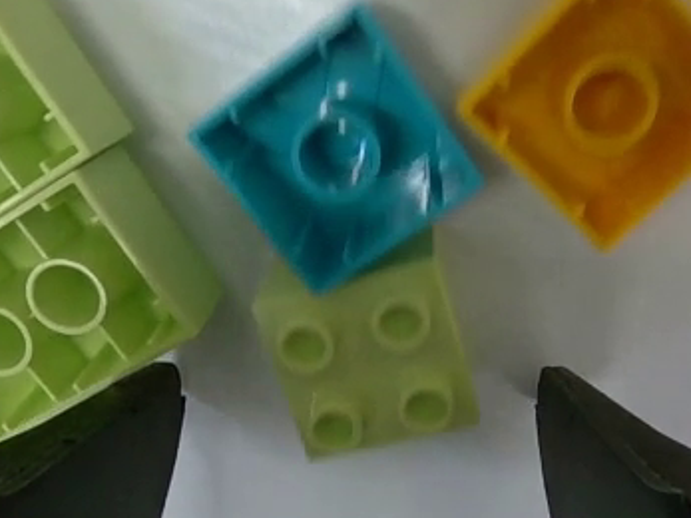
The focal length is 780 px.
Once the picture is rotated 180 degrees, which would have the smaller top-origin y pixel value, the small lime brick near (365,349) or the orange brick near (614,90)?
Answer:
the small lime brick
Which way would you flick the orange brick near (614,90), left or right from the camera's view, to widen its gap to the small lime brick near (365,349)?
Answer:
right
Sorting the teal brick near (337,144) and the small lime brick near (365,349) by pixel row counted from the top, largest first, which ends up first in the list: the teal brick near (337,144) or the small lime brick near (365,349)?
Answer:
the small lime brick
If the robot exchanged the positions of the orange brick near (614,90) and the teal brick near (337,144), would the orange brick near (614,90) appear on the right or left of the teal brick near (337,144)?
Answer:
left
